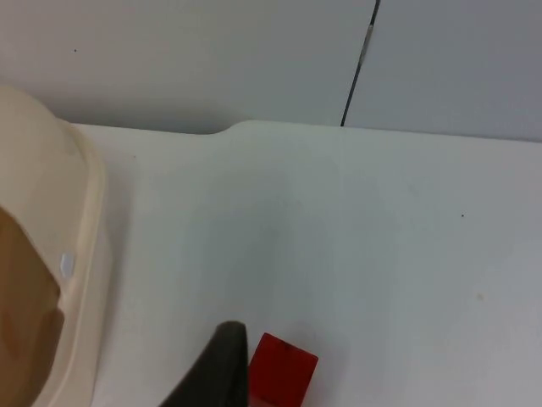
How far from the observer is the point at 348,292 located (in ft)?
1.635

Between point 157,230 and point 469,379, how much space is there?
324 millimetres

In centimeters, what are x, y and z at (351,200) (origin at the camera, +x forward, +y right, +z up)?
(55.2, 8.7, 1.9)

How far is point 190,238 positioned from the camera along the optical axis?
20.33 inches

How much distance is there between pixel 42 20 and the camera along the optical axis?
48.9 cm

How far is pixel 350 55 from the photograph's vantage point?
0.503 m

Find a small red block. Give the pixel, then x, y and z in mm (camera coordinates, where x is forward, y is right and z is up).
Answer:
(284, 370), at (408, 11, -120)

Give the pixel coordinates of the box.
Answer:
[84,254]

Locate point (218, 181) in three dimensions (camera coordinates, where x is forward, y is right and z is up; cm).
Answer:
(55.3, -5.6, 3.9)

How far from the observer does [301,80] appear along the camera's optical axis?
537 mm

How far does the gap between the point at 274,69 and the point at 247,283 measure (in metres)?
0.217

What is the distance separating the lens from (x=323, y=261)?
513 millimetres

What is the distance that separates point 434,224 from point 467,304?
90mm

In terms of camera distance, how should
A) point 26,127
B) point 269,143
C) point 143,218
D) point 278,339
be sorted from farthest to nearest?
point 269,143 → point 143,218 → point 278,339 → point 26,127

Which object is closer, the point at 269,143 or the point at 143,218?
the point at 143,218

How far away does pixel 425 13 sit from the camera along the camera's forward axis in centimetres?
45.6

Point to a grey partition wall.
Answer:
[212,51]

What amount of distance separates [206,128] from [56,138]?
287mm

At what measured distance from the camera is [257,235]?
0.524 metres

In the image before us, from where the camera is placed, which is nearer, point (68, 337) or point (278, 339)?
point (68, 337)
